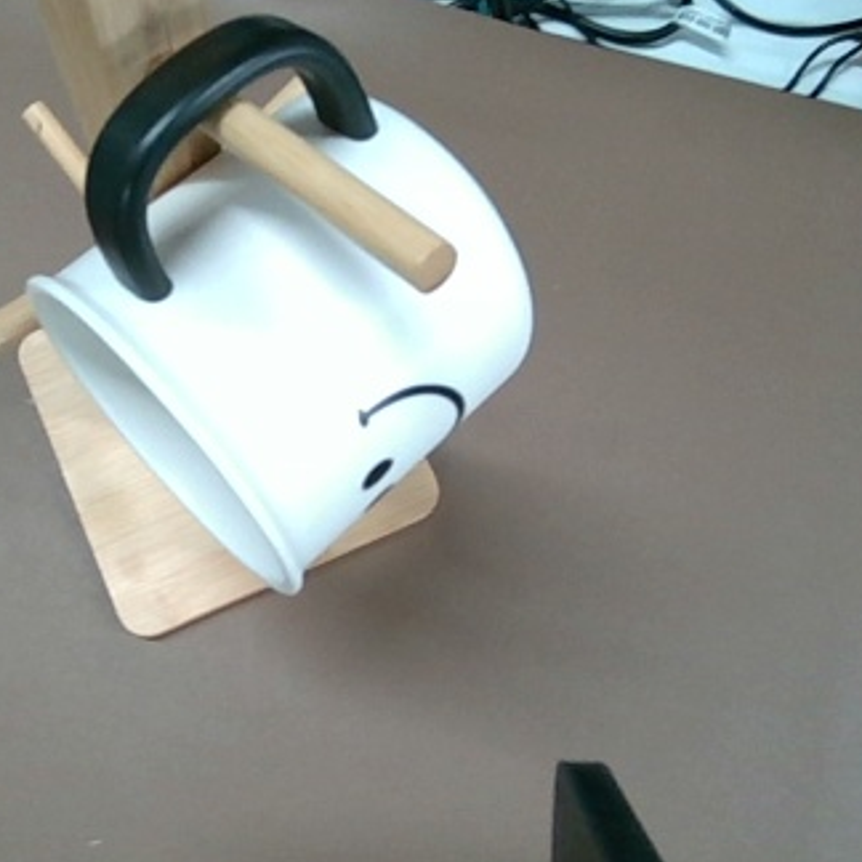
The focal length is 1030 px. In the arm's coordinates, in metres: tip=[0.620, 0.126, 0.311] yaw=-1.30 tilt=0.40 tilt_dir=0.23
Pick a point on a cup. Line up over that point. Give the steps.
Cup: at (272, 371)
Where the gripper would land: (285, 778)
Error right in the image ≈ 0.004 m
Error up in the image ≈ 0.084 m
Image right, in the arm's axes = (cos(yaw), sin(yaw)) = (cos(-1.30), sin(-1.30)) = (0.267, -0.964)
Image up, in the arm's axes = (-sin(yaw), cos(yaw)) = (0.964, 0.267)
Move = error right * image right + error up * image up = 0.004 * (0.267, -0.964) + 0.084 * (0.964, 0.267) = (0.082, 0.019) m
Target = tip + move = (0.620, 0.126) + (0.082, 0.019) = (0.702, 0.145) m
Distance to move = sqrt(0.082^2 + 0.019^2) = 0.084 m
Lined up already (within 0.02 m)? 0.084 >= 0.02, so no
